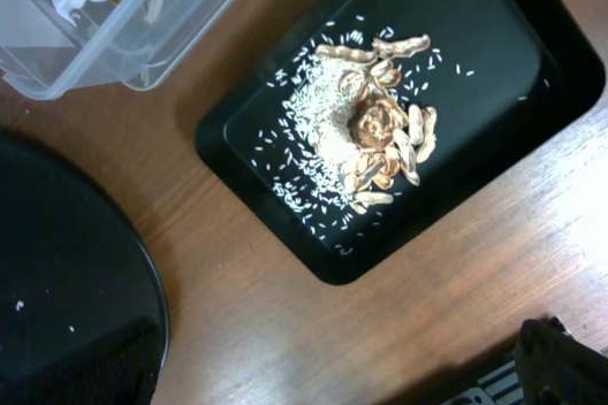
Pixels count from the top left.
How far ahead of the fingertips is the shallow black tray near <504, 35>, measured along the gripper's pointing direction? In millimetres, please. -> 243 millimetres
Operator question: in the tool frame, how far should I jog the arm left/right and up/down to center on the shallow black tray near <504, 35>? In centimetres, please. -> right: 12.9 centimetres, up: 6.8 centimetres
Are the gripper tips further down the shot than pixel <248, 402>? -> no
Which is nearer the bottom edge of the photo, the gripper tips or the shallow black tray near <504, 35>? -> the gripper tips
